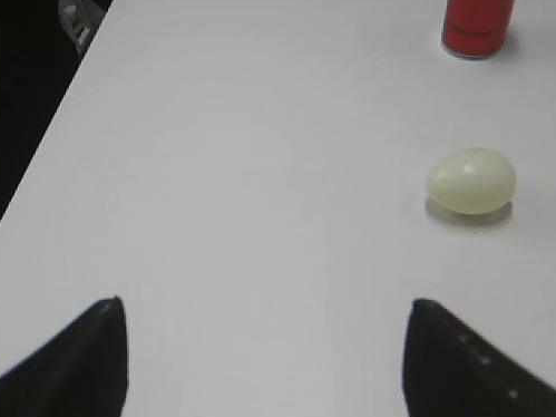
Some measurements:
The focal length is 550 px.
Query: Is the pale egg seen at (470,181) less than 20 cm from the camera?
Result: no
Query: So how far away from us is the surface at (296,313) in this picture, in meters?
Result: Maybe 0.35 m.
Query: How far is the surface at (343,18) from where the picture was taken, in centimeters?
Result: The camera is 54 cm from the surface at (343,18).
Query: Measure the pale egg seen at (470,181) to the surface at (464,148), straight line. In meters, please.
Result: Around 0.07 m.
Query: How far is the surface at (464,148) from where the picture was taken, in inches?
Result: The camera is 16 in from the surface at (464,148).
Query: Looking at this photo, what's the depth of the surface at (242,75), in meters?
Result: It's roughly 0.50 m from the lens.
